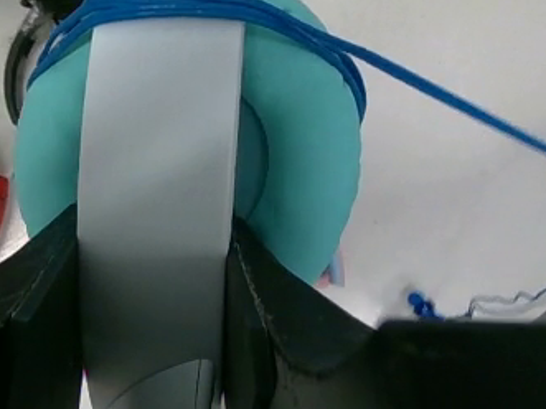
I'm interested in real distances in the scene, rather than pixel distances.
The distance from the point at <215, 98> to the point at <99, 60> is 23 mm.
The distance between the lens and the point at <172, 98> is 117 mm.
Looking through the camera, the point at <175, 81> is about 117 mm away.
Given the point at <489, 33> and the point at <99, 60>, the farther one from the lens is the point at <489, 33>.
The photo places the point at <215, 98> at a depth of 117 mm.
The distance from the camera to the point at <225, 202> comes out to 118 mm.
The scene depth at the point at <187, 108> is 117 mm.
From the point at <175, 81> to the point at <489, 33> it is 478 mm.
